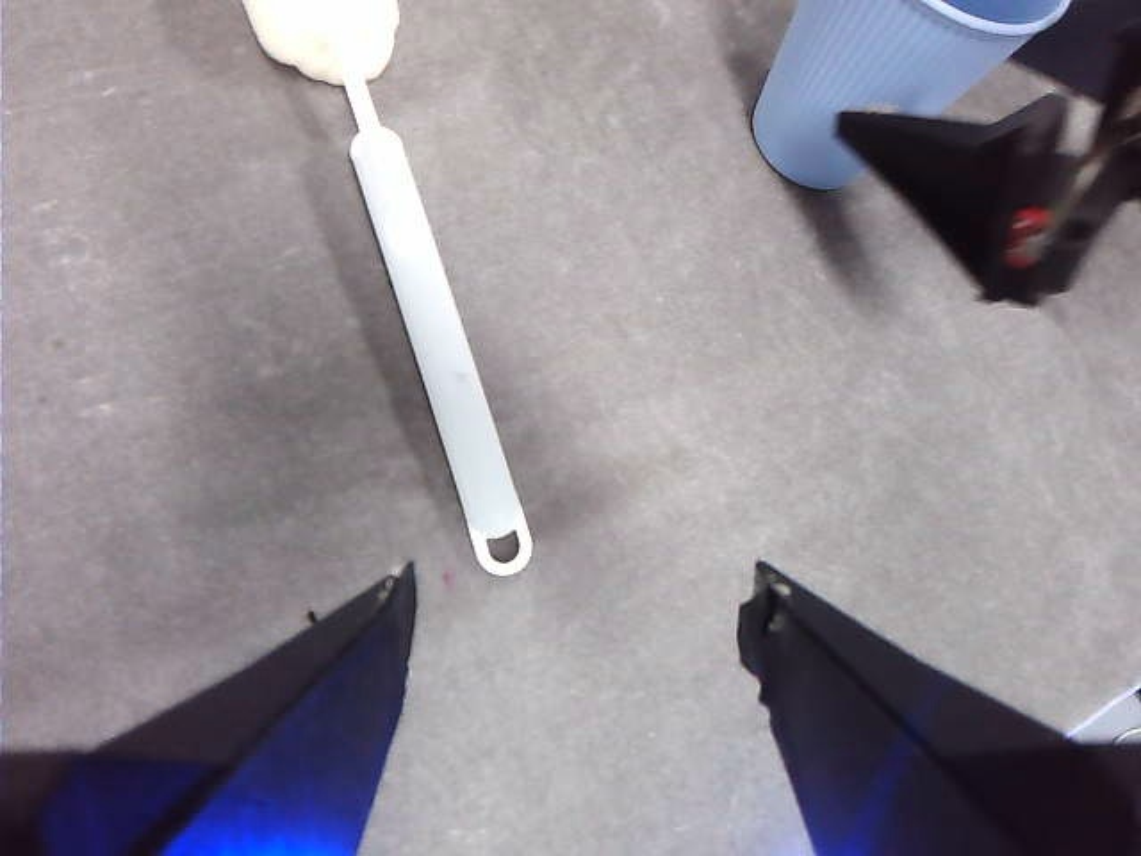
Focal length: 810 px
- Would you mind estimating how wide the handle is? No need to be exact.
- I'd put it at 2 centimeters.
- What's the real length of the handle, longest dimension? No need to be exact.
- Best guess, 17 centimeters.
